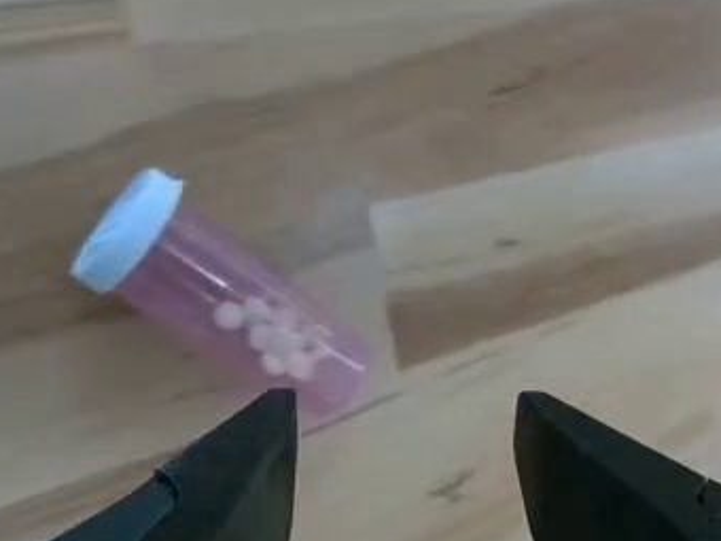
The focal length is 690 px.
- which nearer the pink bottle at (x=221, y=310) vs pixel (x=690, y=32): pink bottle at (x=221, y=310)
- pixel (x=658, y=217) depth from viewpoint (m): 0.22
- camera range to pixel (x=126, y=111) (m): 0.15
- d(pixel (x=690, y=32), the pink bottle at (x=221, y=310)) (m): 0.17
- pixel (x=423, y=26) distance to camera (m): 0.18
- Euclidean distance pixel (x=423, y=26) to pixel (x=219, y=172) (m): 0.07
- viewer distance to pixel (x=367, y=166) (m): 0.18
